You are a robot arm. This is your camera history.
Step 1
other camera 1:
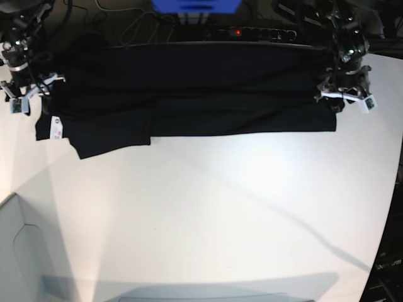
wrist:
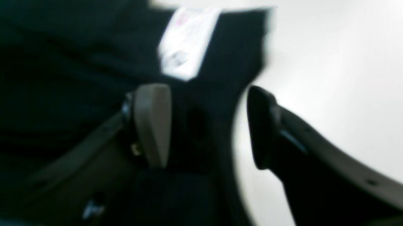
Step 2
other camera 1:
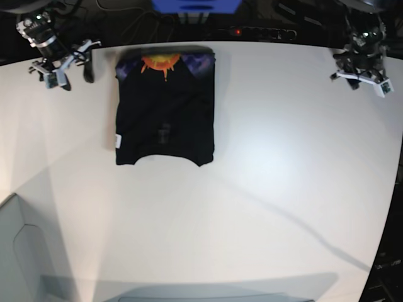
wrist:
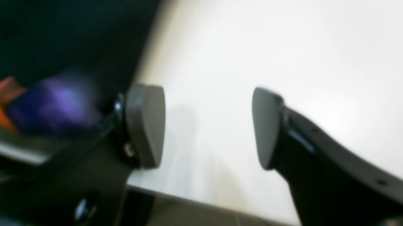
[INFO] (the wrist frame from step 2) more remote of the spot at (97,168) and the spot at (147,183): The spot at (147,183)
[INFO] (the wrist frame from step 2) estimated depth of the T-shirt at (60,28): 18.7cm
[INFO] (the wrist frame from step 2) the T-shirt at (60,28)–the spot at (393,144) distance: 31.3cm
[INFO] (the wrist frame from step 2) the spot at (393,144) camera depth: 15.8cm
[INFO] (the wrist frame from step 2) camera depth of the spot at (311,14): 17.1cm
